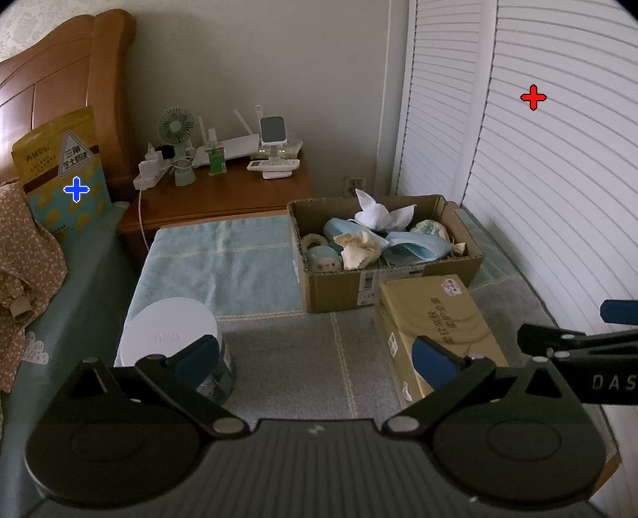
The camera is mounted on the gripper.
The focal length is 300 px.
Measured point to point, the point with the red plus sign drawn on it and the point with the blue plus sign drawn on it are 38.7 in apart.
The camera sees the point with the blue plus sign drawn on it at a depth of 22.1 in.
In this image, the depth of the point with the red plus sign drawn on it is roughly 11.8 in.
